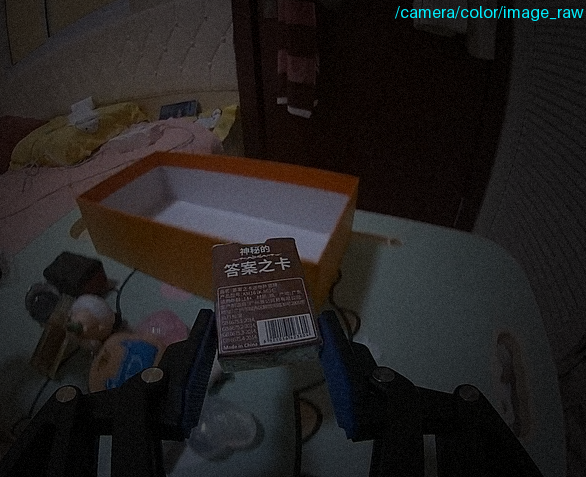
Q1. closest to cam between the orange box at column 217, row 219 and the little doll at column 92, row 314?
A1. the little doll

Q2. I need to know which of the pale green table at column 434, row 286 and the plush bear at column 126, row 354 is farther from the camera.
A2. the pale green table

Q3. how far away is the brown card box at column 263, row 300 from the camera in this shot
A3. about 11.0 cm

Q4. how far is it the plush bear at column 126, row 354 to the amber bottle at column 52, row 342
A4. about 8.0 cm

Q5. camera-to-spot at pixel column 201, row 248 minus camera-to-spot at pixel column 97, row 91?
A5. about -74.0 cm

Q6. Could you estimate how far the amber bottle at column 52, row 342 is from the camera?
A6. about 15.3 cm

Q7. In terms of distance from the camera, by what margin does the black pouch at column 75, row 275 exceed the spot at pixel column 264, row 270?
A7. about 7.6 cm

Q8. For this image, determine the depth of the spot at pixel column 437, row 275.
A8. about 25.2 cm

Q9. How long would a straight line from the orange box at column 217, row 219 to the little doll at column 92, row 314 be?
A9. about 17.3 cm

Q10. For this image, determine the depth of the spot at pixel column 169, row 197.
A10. about 34.6 cm

